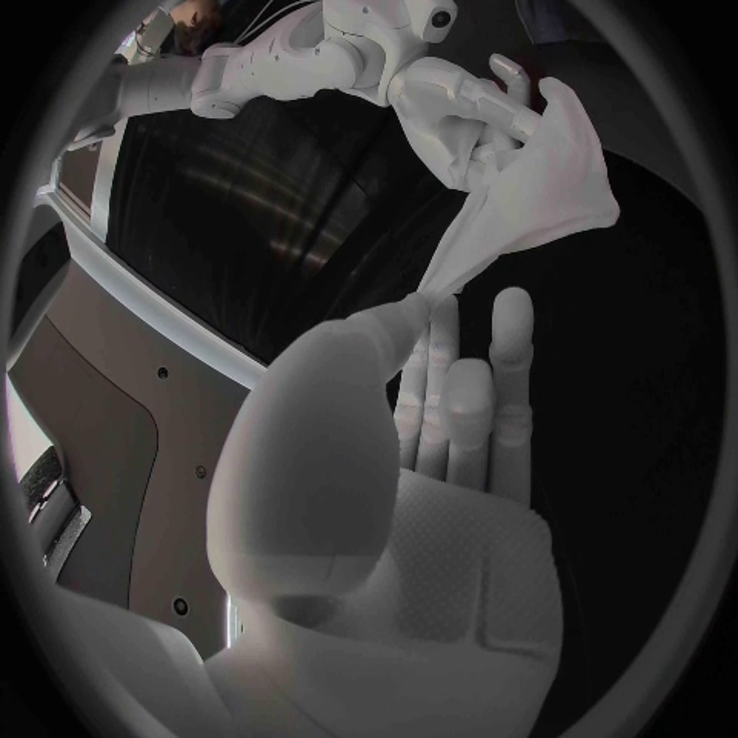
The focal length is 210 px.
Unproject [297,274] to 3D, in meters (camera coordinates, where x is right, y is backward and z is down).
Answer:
(-0.416, -1.098, -0.456)

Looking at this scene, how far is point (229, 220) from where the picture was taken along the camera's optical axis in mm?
797

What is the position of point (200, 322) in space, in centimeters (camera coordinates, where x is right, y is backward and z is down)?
(-109.3, -106.4, -26.8)

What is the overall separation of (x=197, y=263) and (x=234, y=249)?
0.813 feet

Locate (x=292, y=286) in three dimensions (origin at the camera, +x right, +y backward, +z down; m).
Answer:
(-0.456, -1.138, -0.412)

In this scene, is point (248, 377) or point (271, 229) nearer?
point (271, 229)

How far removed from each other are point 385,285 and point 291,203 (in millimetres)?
572

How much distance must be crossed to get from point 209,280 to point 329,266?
716 millimetres

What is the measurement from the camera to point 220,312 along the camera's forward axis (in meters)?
1.091

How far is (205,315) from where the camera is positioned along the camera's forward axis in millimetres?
1071

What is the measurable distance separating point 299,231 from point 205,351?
2.707 ft

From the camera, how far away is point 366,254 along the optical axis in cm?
109.9

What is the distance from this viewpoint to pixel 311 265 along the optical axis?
3.560ft

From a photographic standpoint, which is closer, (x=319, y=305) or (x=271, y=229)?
(x=271, y=229)

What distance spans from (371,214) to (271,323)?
814mm

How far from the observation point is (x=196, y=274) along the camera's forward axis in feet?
2.940

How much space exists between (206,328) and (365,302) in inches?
41.01

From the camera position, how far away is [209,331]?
1110 mm

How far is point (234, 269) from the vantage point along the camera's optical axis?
960 millimetres

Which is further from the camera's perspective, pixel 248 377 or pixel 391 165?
pixel 248 377

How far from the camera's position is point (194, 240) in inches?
30.96
